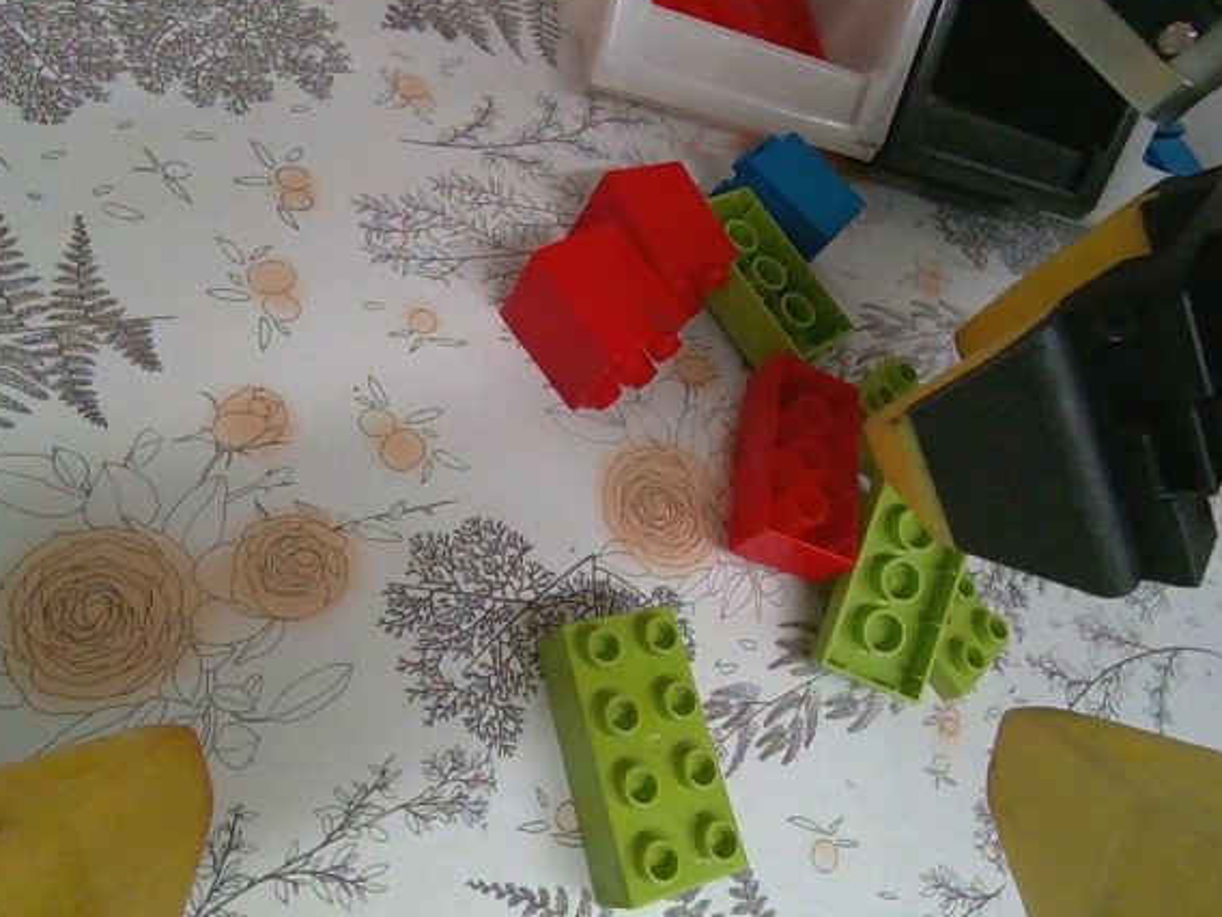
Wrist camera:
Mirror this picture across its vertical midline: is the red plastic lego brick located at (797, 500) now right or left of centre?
Left
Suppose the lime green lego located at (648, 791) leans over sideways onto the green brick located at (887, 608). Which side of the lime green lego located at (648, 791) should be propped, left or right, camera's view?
Right
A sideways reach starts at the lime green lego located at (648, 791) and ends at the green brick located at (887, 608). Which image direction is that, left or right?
Right
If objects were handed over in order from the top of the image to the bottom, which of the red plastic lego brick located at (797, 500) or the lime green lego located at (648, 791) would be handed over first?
The red plastic lego brick
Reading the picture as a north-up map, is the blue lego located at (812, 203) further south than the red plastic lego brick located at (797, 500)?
No
